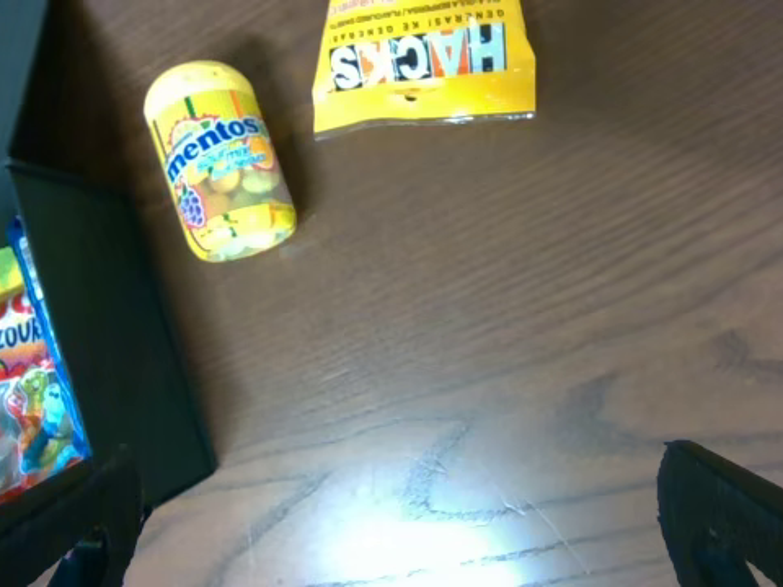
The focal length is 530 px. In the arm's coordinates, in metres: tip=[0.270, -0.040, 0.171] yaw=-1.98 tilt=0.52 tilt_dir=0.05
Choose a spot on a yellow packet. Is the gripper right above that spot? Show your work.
Yellow packet: at (426, 59)
Where the gripper would land: (480, 370)
Offset right in the picture ≈ -0.023 m
Offset up in the picture ≈ 0.154 m
Picture right, in the arm's axes = (cos(yaw), sin(yaw)) = (cos(-1.98), sin(-1.98)) = (-0.398, -0.917)
Picture up, in the arm's axes = (-sin(yaw), cos(yaw)) = (0.917, -0.398)
Move = offset right × picture right + offset up × picture up = -0.023 × (-0.398, -0.917) + 0.154 × (0.917, -0.398) = (0.150, -0.040) m
Goal = tip + move = (0.270, -0.040) + (0.150, -0.040) = (0.420, -0.080) m
Distance to move = √(0.150² + (-0.040)²) = 0.155 m
Lined up (within 0.02 m)? 0.155 ≥ 0.02, so no
